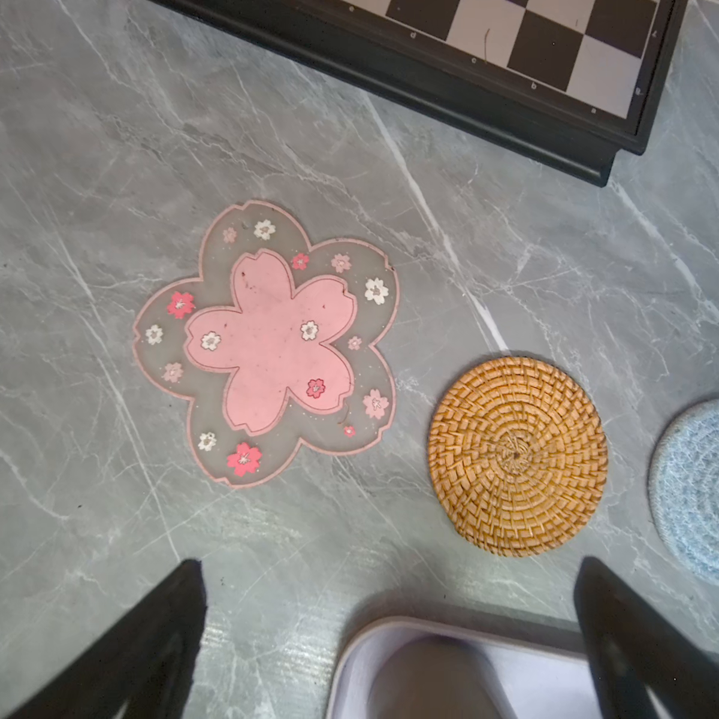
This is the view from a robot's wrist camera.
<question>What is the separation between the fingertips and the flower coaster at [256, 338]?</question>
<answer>Roughly 6.8 inches.</answer>
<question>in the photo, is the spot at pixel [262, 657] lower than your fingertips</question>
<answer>Yes.</answer>
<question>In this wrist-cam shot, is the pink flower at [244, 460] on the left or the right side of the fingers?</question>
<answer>Hmm, left.</answer>
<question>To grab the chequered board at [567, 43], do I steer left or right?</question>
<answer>Right, no doubt.</answer>
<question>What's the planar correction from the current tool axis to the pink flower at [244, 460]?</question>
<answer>To center the pink flower at [244, 460] on the tool axis, the gripper moves 3.3 inches left and 2.6 inches down.</answer>
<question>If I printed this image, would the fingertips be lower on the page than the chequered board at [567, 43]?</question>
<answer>Yes.</answer>
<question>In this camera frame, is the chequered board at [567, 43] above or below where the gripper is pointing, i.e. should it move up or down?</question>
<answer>Head up to aim at the chequered board at [567, 43].</answer>
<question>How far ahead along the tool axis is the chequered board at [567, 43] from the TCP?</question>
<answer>8.3 inches more.</answer>
